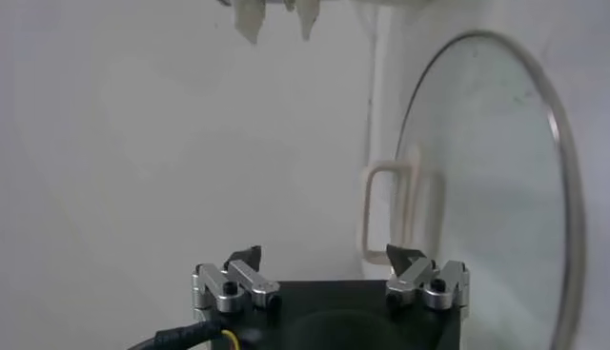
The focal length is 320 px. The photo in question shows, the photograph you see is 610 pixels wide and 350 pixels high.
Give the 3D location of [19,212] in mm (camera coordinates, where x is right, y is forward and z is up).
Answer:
(-609, 664, -69)

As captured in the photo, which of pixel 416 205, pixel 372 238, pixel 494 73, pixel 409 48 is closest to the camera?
pixel 494 73

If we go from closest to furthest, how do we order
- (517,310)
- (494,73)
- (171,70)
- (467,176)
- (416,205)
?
(517,310) < (494,73) < (467,176) < (416,205) < (171,70)

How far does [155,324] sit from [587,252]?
782mm

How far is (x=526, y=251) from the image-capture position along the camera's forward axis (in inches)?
6.96

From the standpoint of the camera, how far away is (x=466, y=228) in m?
0.24

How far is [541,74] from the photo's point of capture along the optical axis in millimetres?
172

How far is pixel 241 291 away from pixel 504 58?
21.7 centimetres

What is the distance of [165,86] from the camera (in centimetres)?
63.1

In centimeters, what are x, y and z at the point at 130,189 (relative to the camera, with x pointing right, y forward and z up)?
(-36.9, 65.9, -2.0)

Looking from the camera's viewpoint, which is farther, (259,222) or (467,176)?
(259,222)

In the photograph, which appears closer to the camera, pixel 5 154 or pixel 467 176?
pixel 467 176

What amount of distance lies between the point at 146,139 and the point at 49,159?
211mm

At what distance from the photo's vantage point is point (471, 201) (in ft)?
0.78

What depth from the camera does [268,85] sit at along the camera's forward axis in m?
0.63

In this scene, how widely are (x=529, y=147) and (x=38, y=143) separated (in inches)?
32.60

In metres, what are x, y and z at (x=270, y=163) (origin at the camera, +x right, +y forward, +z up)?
(-0.072, 0.654, 0.035)

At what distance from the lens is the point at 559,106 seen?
160 mm

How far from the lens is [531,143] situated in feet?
0.58

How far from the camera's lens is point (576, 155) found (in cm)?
14.8

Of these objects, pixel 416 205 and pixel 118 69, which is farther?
pixel 118 69

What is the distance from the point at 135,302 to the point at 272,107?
524mm

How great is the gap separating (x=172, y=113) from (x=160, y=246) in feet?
0.94
